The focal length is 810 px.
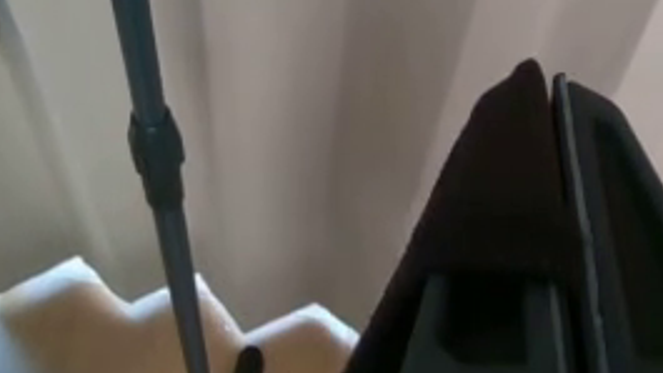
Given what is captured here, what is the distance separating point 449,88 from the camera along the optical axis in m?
0.807

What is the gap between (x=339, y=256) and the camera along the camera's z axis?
1123 mm

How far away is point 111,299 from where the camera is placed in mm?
1289

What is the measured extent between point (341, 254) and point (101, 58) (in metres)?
0.419

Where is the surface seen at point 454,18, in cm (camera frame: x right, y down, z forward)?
(11.2, -15.2, 71.8)

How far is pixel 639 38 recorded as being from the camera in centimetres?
69.4

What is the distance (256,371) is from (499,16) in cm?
72.8

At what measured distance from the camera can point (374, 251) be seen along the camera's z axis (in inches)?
42.88

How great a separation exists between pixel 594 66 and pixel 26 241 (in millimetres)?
782

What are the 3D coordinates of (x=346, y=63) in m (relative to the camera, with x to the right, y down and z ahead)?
(0.017, -0.118, 0.779)

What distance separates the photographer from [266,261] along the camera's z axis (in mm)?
1154

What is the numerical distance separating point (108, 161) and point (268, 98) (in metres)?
0.249

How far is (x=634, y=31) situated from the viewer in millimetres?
687

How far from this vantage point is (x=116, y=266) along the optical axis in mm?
1262

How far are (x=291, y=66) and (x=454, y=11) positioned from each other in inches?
7.24

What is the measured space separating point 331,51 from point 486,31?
14.9 cm

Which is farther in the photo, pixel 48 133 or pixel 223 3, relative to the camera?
pixel 48 133

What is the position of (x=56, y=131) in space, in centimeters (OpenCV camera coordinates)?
(-30.3, -6.4, 98.3)

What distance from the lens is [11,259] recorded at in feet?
3.914
